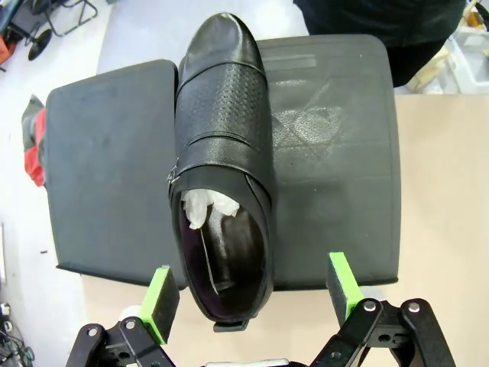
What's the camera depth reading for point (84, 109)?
Roughly 29.1 centimeters.
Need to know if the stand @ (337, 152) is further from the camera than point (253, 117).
Yep.
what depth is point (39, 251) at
Roughly 153.8 centimeters.
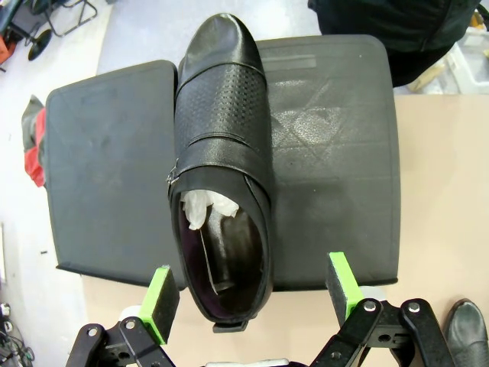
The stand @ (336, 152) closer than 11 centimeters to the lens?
Nope.
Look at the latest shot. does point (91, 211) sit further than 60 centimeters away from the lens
Nope.
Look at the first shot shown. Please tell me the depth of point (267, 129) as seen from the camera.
Roughly 22.0 centimeters.
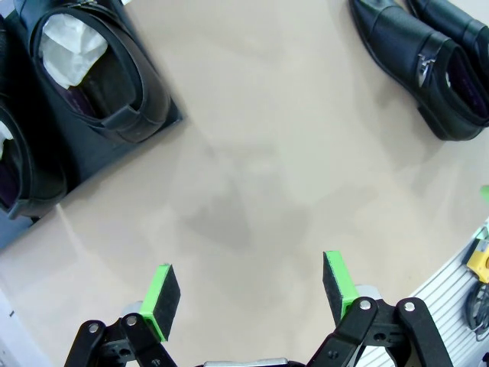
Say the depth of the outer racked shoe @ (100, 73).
Roughly 21.9 centimeters.
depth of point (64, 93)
Roughly 19.6 centimeters.
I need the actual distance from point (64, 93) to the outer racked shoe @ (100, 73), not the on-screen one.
Roughly 4.1 centimeters.
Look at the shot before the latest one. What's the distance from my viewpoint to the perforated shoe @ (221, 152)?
Roughly 17.9 centimeters.
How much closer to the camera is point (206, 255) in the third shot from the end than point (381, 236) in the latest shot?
10.7 centimeters.
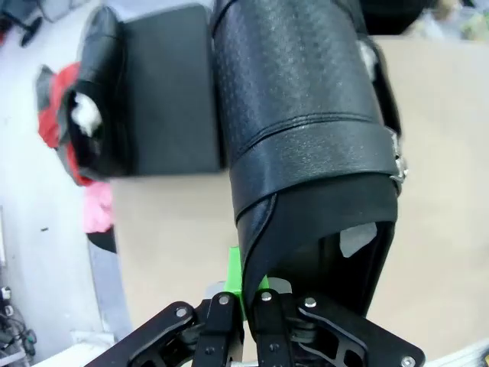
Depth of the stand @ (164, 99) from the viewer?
Roughly 37.4 centimeters.
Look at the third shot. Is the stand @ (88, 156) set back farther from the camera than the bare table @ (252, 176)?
Nope.
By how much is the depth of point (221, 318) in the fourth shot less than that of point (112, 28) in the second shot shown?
158.3 centimeters.
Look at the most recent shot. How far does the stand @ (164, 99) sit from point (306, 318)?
Roughly 35.9 centimeters.
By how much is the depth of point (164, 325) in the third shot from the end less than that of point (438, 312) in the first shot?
17.4 centimeters.
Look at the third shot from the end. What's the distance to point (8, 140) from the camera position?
Roughly 180.0 centimeters.
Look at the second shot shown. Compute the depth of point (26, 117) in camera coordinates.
Roughly 66.8 centimeters.
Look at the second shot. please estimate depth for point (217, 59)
Roughly 22.0 centimeters.
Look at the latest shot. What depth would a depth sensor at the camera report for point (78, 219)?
Roughly 152.1 centimeters.
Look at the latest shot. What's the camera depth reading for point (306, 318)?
Roughly 9.5 centimeters.
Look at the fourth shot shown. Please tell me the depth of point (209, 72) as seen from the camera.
Roughly 35.7 centimeters.
